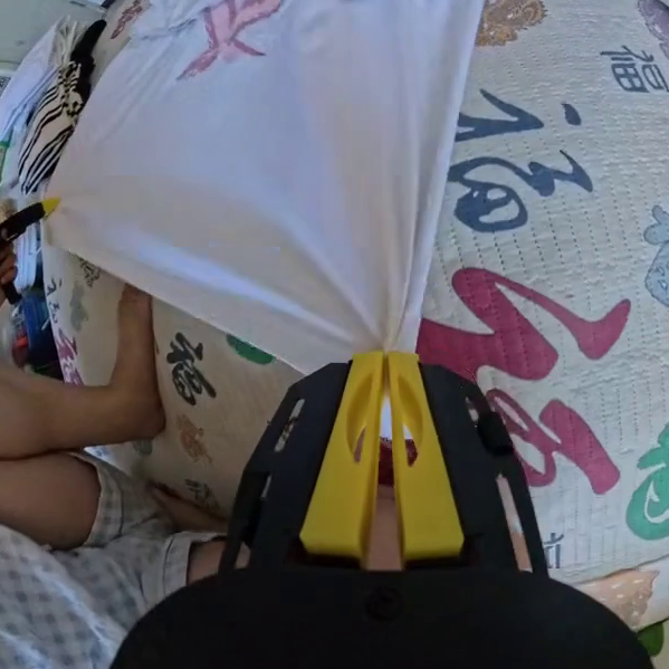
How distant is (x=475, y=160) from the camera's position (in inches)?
6.83

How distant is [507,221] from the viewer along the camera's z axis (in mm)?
170

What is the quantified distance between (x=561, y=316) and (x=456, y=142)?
133 mm

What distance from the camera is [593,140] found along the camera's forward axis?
0.137 m

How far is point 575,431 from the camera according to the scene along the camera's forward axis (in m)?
0.164

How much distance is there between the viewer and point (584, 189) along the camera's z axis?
0.478ft

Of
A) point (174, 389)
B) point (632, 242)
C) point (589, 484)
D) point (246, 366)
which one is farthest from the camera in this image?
point (174, 389)

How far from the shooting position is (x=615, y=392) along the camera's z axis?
150mm

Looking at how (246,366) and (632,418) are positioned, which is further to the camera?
(246,366)

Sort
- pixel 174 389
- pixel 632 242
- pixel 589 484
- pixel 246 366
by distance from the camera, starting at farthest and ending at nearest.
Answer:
1. pixel 174 389
2. pixel 246 366
3. pixel 589 484
4. pixel 632 242

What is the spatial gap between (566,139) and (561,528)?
28.8cm

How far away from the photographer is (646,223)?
0.130 m

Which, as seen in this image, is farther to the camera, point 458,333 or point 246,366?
point 246,366

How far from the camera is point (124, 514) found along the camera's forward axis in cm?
28.3

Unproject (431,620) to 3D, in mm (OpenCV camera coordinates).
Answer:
(14, 47, 36)

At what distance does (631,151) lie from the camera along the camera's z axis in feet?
0.414

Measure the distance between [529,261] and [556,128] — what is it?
96 millimetres

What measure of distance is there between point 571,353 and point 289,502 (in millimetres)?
190

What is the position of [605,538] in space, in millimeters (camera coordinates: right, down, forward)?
(216, 167, 155)

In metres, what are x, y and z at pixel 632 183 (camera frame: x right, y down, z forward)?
(0.187, -0.106, 0.130)

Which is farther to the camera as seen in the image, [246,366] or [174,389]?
[174,389]

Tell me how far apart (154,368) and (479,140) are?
15.75 inches

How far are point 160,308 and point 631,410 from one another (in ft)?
1.443
